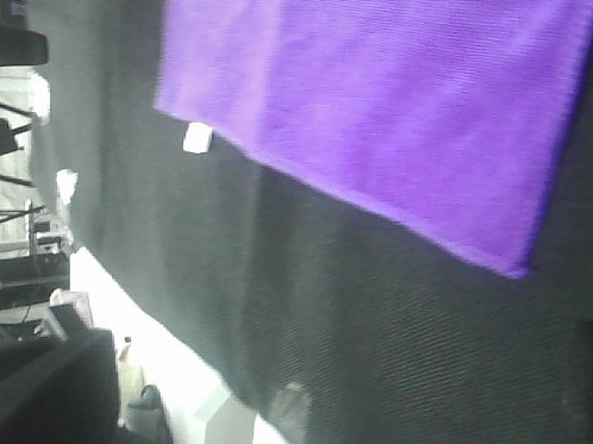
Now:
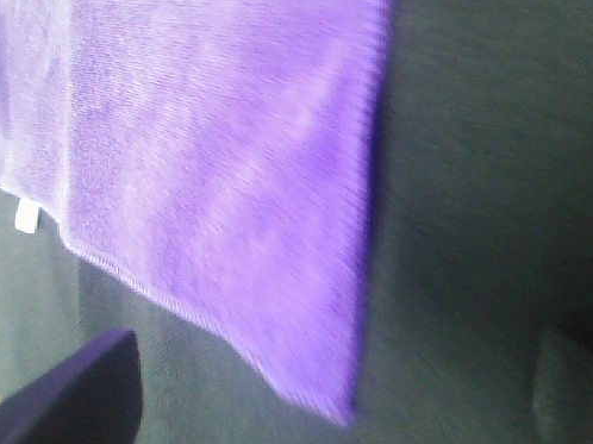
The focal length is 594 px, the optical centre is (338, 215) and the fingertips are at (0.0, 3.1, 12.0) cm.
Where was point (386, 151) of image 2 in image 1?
out of view
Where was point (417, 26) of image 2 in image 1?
out of view
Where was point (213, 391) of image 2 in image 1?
[384, 270]
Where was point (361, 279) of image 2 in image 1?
[555, 162]
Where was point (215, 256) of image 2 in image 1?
[406, 157]
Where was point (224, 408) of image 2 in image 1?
[393, 283]
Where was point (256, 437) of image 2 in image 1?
[425, 302]
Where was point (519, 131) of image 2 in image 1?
out of view
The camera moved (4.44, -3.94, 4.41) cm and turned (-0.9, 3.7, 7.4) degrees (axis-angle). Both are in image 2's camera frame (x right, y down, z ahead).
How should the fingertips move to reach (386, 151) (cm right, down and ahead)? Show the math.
Match in image 1: out of view, so can't triangulate
Estimated depth ≈ 12.2 cm
Right of the camera = (x − centre x) × depth ÷ focal length = (386 − 338) × 12.2 ÷ 594 = 1.0 cm
Down from the camera = (y − centre y) × depth ÷ focal length = (151 − 215) × 12.2 ÷ 594 = -1.3 cm
From the fingertips = (right, down, depth) − fingertips = (1.0, -1.3, 12.2) − (0.0, 3.1, 12.0) = (1.0, -4.4, 0.2) cm
Between the fingers? no
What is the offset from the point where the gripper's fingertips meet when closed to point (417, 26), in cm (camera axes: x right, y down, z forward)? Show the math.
Match in image 1: out of view, so can't triangulate
Estimated depth ≈ 11.0 cm
Right of the camera = (x − centre x) × depth ÷ focal length = (417 − 338) × 11.0 ÷ 594 = 1.5 cm
Down from the camera = (y − centre y) × depth ÷ focal length = (26 − 215) × 11.0 ÷ 594 = -3.5 cm
From the fingertips = (right, down, depth) − fingertips = (1.5, -3.5, 11.0) − (0.0, 3.1, 12.0) = (1.5, -6.6, -1.0) cm
Between the fingers? no
